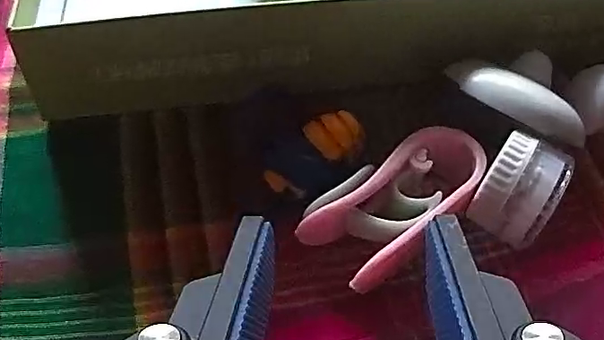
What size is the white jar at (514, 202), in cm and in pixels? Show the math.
Actual span ≈ 2.7 cm
Opposite edges: (494, 238), (548, 143)
Apparent span = √((548 − 494)² + (238 − 143)²) = 109 px
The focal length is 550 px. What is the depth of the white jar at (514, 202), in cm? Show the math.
Depth = focal length × actual span / apparent span = 550 × 2.7 / 109 = 13.6 cm
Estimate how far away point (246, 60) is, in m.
0.147
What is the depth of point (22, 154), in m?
0.140
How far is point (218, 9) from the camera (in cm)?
13.2
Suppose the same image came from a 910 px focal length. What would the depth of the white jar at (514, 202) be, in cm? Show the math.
Depth = focal length × actual span / apparent span = 910 × 2.7 / 109 = 22.5 cm
